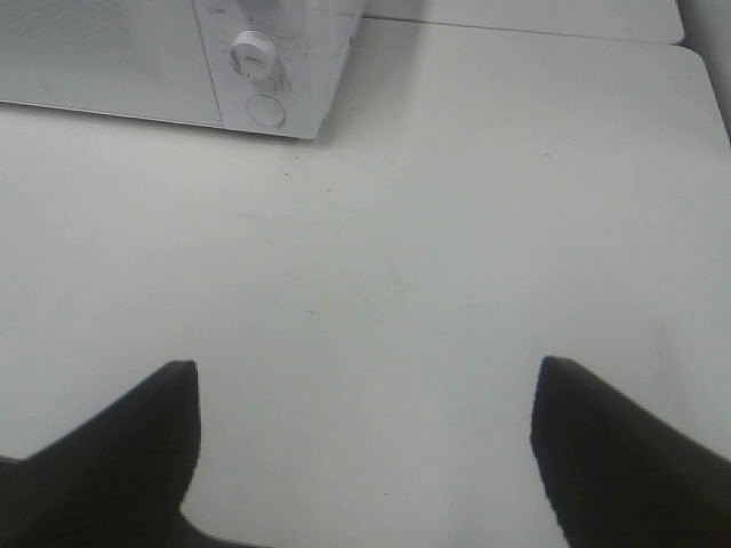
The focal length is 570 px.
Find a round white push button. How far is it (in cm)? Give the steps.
Pixel: (265, 109)
Endpoints: (247, 110), (283, 110)
Size in pixels = 283 − 247 = 36 px
Real size ≈ 3.5 cm
Depth = focal length × real size / size in pixels = 570 × 3.5 / 36 = 55.4 cm
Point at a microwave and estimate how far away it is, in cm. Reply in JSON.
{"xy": [240, 65], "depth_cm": 47.4}
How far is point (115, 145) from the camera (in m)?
0.569
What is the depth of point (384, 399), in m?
0.400
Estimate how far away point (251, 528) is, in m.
0.350
